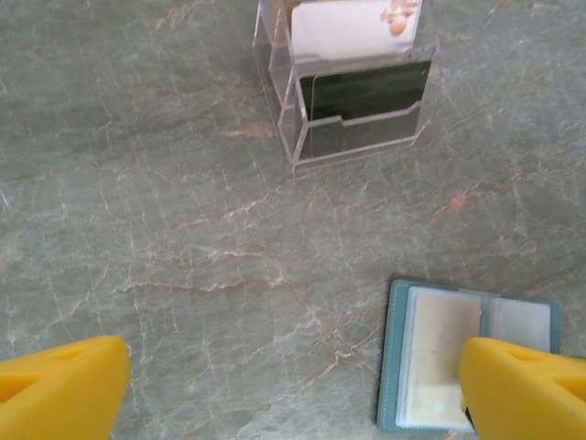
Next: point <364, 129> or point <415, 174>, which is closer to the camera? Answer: point <364, 129>
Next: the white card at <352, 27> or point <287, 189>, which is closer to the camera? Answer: the white card at <352, 27>
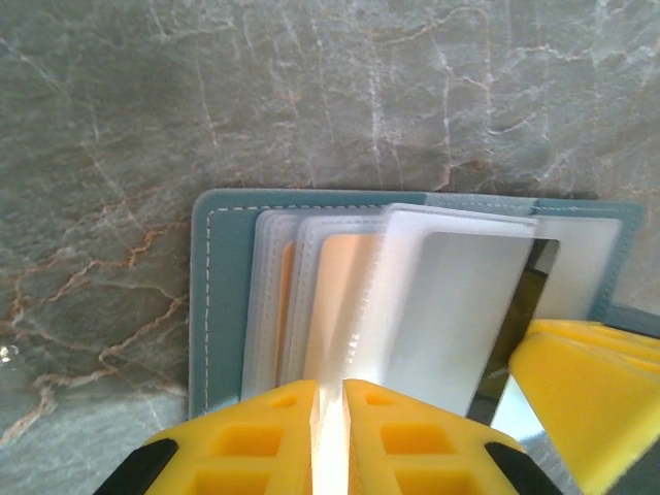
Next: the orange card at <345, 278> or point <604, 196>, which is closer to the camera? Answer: the orange card at <345, 278>
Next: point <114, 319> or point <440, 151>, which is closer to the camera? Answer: point <114, 319>
